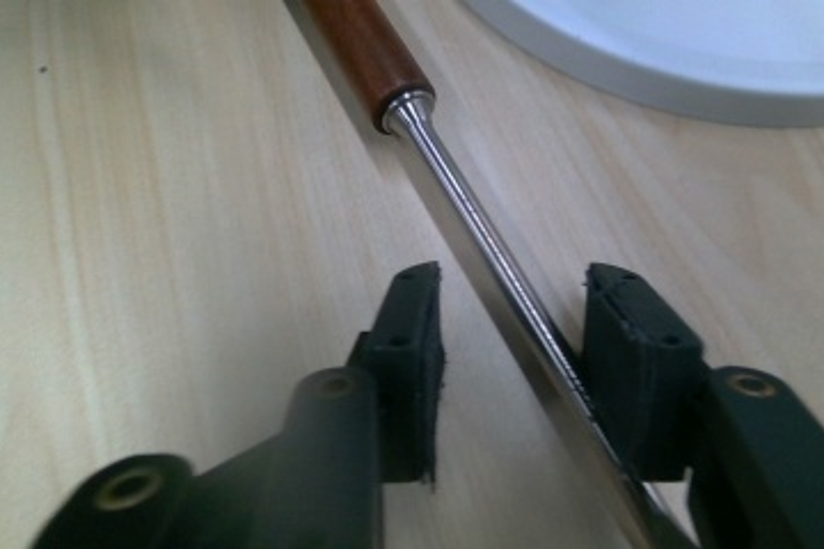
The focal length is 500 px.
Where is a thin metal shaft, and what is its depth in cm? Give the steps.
Pixel: (543, 353)
Edges: (502, 335), (543, 311)
Size in pixels = √((543 - 502)² + (335 - 311)²) = 48 px
Real size ≈ 1.1 cm
Distance = focal length · real size / size in pixels = 500 · 1.1 / 48 = 11.5 cm
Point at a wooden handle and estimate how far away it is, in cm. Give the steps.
Pixel: (371, 53)
Edges: (341, 68), (396, 36)
Size in pixels = √((396 - 341)² + (68 - 36)²) = 64 px
Real size ≈ 1.6 cm
Distance = focal length · real size / size in pixels = 500 · 1.6 / 64 = 12.5 cm
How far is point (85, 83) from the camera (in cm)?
13.3
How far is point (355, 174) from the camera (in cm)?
12.3
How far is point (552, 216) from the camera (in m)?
0.119
